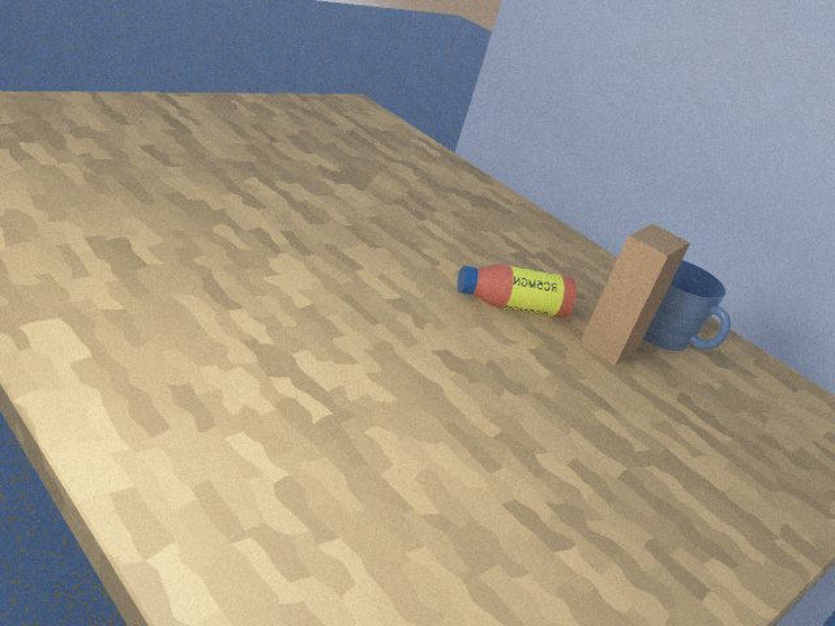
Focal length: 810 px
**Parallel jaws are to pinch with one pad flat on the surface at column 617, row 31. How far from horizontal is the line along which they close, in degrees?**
0 degrees

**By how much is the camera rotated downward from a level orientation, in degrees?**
30 degrees

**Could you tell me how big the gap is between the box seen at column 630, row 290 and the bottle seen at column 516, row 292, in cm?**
3 cm

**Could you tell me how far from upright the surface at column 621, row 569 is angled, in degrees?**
90 degrees

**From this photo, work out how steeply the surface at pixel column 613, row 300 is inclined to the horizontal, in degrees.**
90 degrees

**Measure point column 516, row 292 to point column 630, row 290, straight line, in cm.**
12 cm

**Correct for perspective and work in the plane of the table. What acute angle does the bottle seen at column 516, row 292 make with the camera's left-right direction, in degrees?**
7 degrees

